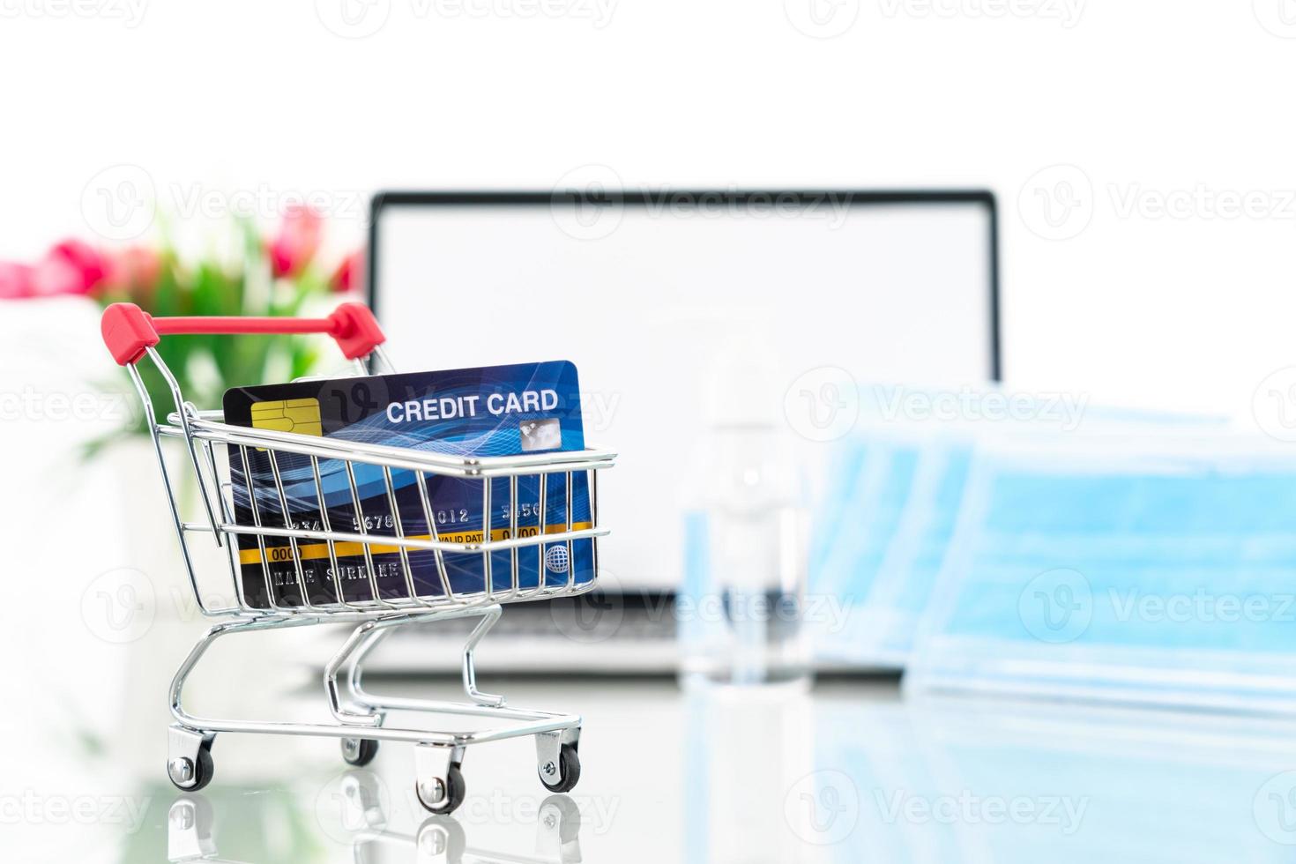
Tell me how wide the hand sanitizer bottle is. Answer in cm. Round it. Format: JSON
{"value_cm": 4}

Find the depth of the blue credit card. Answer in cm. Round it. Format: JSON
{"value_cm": 46}

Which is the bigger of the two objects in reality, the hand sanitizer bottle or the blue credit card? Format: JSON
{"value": "hand sanitizer bottle"}

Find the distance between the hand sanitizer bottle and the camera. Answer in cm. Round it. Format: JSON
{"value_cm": 62}

